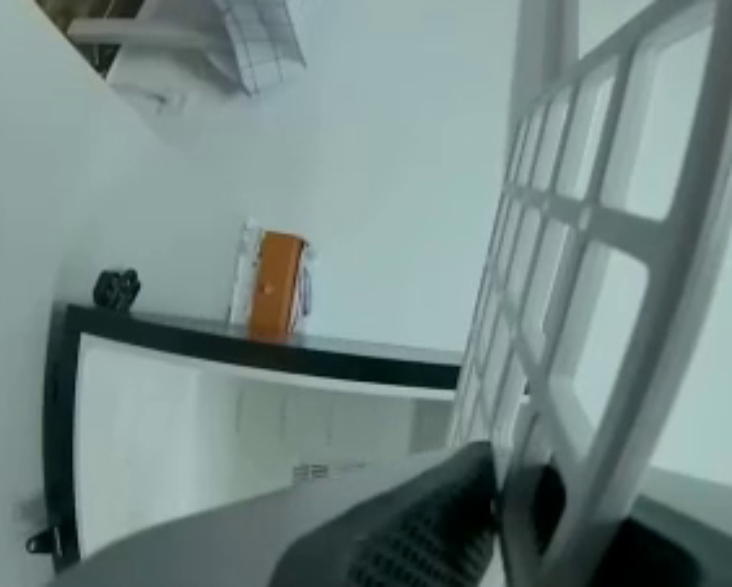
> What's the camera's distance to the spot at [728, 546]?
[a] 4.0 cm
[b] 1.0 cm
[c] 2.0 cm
[a] 4.0 cm
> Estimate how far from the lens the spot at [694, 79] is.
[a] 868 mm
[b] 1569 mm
[a] 868 mm
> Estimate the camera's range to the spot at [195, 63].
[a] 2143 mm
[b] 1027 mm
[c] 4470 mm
[b] 1027 mm
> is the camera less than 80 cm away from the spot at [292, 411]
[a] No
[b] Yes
[b] Yes
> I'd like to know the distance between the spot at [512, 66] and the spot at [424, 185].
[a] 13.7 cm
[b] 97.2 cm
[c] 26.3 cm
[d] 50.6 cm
[d] 50.6 cm
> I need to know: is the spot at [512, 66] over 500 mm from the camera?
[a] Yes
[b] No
[a] Yes
